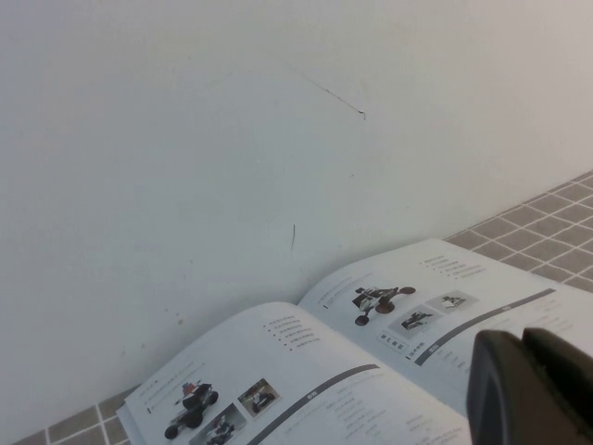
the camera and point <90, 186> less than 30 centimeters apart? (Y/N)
N.
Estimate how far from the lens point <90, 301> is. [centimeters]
52.2 centimeters.
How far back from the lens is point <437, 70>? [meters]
0.625 meters.
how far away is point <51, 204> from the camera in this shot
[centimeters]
47.1 centimeters.
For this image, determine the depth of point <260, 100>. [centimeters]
53.1 centimeters.
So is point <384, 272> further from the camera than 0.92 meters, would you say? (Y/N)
N.
